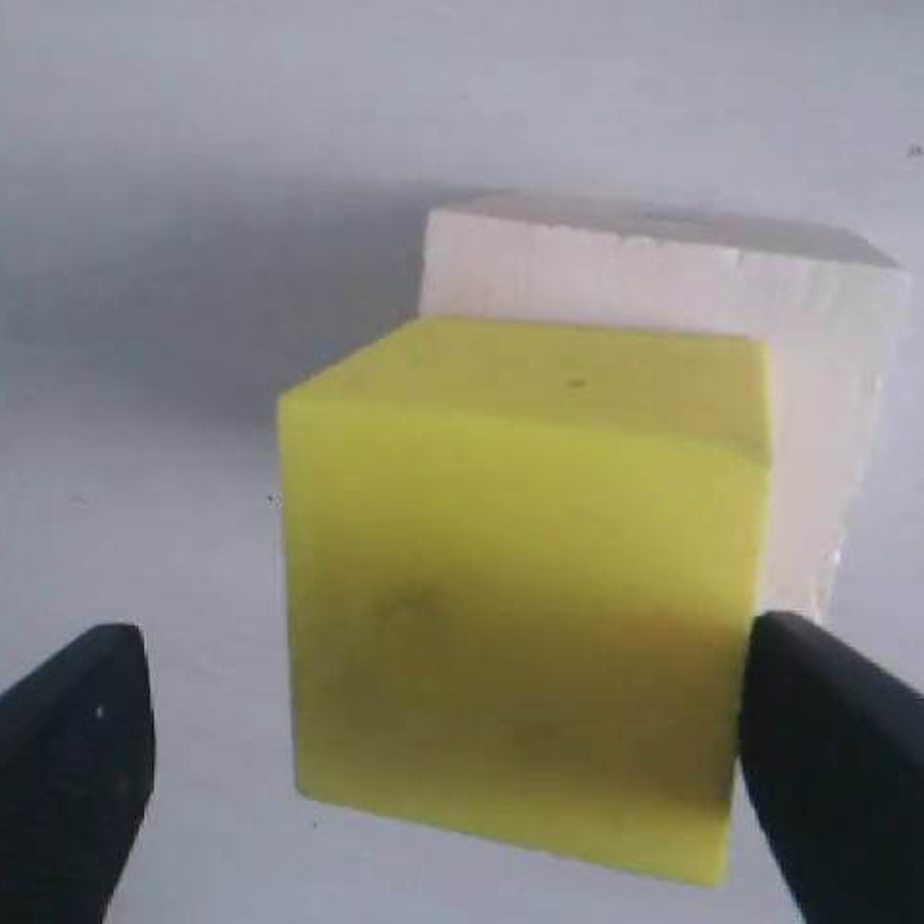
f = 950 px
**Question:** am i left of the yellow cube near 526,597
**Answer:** yes

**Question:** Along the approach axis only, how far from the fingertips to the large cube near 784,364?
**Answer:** The large cube near 784,364 is 0.052 metres ahead.

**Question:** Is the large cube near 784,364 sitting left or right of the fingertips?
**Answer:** Right.

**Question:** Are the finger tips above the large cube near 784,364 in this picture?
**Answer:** No.

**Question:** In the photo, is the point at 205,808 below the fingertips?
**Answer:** Yes.

